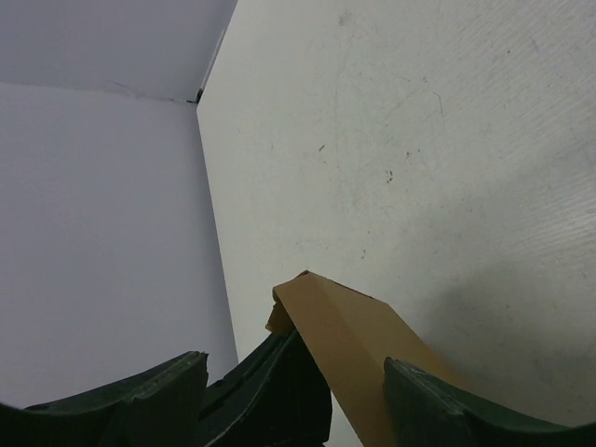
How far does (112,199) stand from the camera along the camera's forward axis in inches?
27.80

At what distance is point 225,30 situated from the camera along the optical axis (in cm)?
67.5

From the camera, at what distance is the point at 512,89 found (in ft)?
0.712

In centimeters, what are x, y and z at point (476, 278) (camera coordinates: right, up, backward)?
(12.1, -3.8, -24.5)

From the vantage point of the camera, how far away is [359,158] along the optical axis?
0.346 meters

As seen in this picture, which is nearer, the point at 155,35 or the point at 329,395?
the point at 329,395

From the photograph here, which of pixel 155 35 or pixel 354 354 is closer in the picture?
pixel 354 354

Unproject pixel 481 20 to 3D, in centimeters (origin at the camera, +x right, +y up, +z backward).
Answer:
(11.9, 12.9, -23.2)

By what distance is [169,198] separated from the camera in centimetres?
75.9

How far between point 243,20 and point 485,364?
575mm

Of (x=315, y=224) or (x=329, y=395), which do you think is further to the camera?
(x=315, y=224)

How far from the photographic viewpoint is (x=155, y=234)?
2.364ft

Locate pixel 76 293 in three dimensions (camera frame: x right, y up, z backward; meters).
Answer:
(-0.377, -0.123, -0.624)

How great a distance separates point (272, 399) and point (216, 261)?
22.12 inches

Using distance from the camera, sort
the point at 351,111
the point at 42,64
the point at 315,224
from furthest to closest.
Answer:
the point at 42,64, the point at 315,224, the point at 351,111

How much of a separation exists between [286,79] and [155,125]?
1.477ft

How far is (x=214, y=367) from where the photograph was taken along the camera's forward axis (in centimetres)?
68.1

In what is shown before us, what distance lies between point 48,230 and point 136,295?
7.45 inches

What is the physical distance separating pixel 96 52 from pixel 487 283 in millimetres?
749

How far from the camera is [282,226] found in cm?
49.4

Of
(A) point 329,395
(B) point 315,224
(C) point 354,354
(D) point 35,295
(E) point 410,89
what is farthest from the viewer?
(D) point 35,295

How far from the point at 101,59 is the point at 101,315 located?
18.74 inches

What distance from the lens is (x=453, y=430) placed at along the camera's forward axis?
3.13 inches
